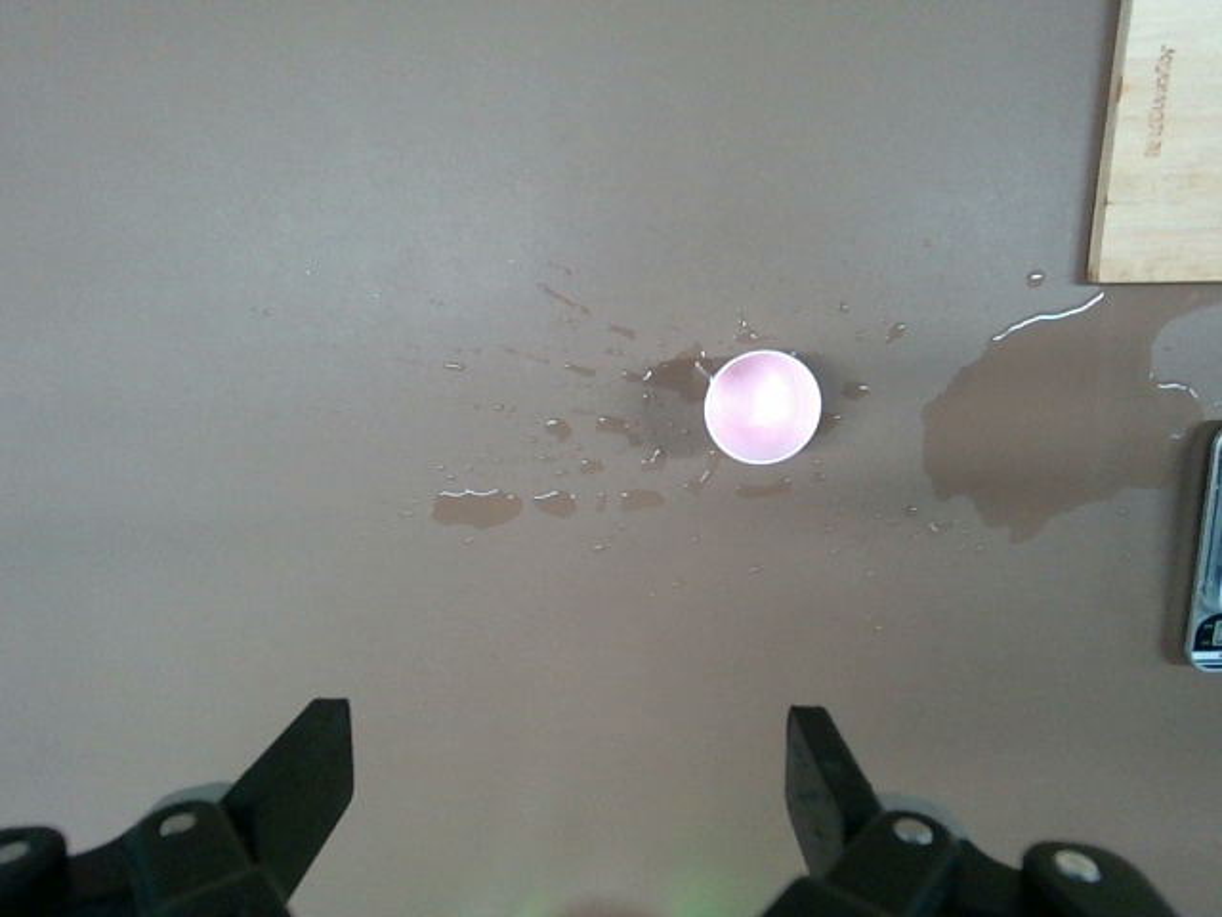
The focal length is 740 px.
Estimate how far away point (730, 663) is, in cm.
62.5
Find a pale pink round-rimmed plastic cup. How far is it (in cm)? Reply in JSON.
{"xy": [766, 400], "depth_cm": 52.8}
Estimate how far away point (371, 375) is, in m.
0.58
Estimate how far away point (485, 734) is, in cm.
65.0
